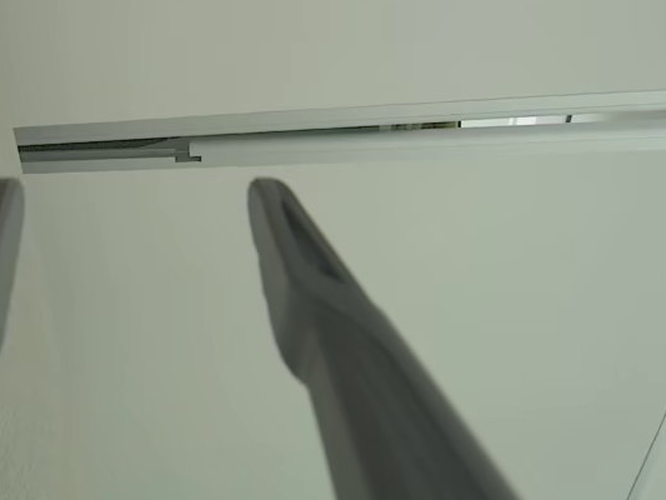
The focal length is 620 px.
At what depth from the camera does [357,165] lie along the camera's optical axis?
849mm

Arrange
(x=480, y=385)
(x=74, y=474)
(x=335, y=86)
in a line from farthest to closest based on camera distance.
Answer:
(x=480, y=385), (x=335, y=86), (x=74, y=474)

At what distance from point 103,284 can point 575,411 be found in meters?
0.846

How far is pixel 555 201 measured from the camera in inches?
37.76

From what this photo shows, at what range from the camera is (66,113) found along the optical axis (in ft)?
2.286

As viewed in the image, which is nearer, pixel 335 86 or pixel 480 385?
pixel 335 86

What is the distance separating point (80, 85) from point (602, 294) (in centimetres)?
84.5

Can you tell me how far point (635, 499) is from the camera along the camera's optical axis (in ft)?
4.711

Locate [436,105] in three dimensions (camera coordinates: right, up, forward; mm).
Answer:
(126, 182, 811)

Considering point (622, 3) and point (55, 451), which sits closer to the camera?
point (55, 451)

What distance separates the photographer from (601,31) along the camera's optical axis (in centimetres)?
79.9

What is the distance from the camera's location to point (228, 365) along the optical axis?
1022 millimetres

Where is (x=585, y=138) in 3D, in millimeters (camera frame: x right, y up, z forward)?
(320, 151, 900)

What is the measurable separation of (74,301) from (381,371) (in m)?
0.904

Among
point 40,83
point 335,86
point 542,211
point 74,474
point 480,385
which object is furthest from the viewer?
point 480,385

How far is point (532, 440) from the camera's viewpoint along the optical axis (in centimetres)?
126.2

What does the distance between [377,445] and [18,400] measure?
1.244ft

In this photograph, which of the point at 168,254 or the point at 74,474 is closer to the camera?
the point at 74,474

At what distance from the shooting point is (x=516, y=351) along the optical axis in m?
1.120

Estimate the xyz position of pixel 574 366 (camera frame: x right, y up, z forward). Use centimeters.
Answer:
(37.5, -18.4, 117.0)

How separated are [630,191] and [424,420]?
990 millimetres

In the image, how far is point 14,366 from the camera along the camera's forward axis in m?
0.371

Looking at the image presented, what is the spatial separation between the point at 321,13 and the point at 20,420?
538 mm
